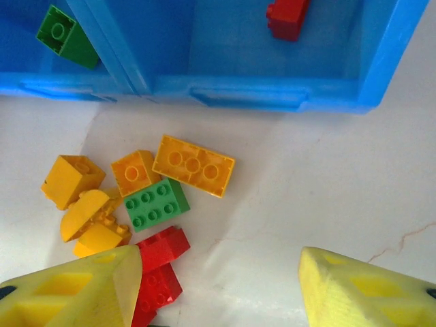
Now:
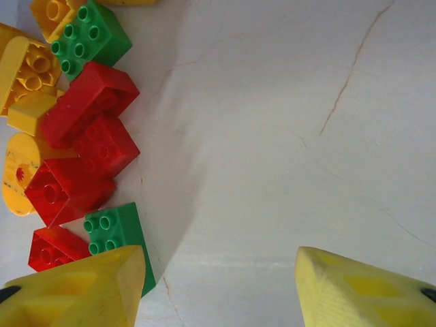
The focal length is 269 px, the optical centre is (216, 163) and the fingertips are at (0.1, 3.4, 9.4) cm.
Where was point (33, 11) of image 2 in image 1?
[113, 168]
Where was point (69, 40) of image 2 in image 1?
[144, 204]
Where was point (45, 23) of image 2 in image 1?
[122, 181]
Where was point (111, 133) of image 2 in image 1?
[166, 281]
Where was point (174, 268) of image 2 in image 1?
out of view
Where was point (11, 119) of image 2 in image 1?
[76, 249]
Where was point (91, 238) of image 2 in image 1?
out of view
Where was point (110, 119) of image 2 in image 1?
[166, 269]
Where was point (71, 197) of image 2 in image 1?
out of view
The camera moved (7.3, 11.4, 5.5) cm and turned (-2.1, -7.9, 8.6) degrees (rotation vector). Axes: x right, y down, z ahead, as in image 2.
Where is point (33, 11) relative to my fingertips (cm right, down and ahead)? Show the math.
In image 1: (113, 168)
Lens distortion: small
With the camera's turn undone = (113, 168) rotated by (2.1, 7.9, -8.6) degrees = (155, 170)
Shift in y = 170 - 11 = 159 px
Pixels from centre = 170 - 163 = 7 px
Depth = (focal length × move down - pixels from centre × move ahead) / shift = (269 × 11.4 - 7 × 5.5) / 159 = (3066.6 - 38.5) / 159 = 3028.1 / 159 = 19.0 cm
Right of the camera ≈ -13.1 cm
Down from the camera ≈ -10.9 cm
Offset = (right, down, depth) - fingertips = (-13.1, -10.9, 19.0) - (0.1, 3.4, 9.4) = (-13.2, -14.3, 9.6) cm
Between the fingers? no
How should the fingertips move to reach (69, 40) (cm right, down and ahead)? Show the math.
In image 1: (144, 204)
Lens distortion: small
With the camera's turn undone = (144, 204) rotated by (2.1, 7.9, -8.6) degrees = (189, 200)
Shift in y = 200 - 40 = 160 px
Pixels from centre = 200 - 163 = 37 px
Depth = (focal length × move down - pixels from centre × move ahead) / shift = (269 × 11.4 - 37 × 5.5) / 160 = (3066.6 - 203.5) / 160 = 2863.1 / 160 = 17.9 cm
Right of the camera ≈ -9.9 cm
Down from the camera ≈ -8.3 cm
Offset = (right, down, depth) - fingertips = (-9.9, -8.3, 17.9) - (0.1, 3.4, 9.4) = (-10.0, -11.7, 8.5) cm
Between the fingers? no
